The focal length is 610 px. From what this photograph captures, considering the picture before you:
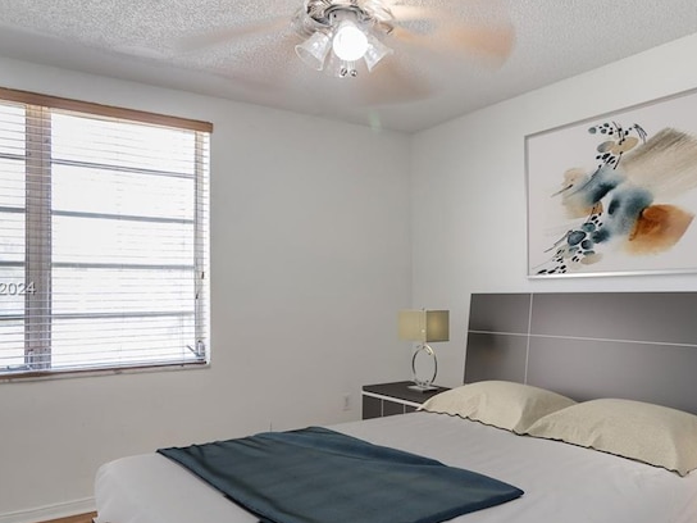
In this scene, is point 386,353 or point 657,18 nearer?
point 657,18

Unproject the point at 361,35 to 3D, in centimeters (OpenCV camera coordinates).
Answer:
(7, -99, 275)

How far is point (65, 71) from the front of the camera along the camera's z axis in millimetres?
4187

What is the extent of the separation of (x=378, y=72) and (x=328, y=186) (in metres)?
1.33

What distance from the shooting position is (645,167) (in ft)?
11.2

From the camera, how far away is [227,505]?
7.17 feet

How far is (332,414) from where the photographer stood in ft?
16.3

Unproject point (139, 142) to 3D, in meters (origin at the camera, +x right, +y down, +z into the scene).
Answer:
(-1.40, -0.80, 4.43)

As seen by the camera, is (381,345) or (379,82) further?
(381,345)

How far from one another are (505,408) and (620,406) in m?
0.67

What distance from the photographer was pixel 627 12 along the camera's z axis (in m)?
2.98

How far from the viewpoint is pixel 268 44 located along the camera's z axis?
361 cm

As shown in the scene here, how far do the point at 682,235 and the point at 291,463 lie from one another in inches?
94.6

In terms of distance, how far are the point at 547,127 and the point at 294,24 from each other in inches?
79.8

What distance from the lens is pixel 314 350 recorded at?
494 centimetres

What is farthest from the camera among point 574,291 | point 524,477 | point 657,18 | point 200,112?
point 200,112

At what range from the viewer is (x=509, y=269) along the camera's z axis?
173 inches

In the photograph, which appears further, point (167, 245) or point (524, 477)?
point (167, 245)

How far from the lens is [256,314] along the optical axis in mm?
4719

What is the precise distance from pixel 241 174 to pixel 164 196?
0.57 metres

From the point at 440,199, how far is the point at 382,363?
150 centimetres

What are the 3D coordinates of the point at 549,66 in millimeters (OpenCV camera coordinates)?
(1274, -1228, 3748)

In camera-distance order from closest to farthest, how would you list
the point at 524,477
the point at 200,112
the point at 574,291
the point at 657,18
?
the point at 524,477, the point at 657,18, the point at 574,291, the point at 200,112
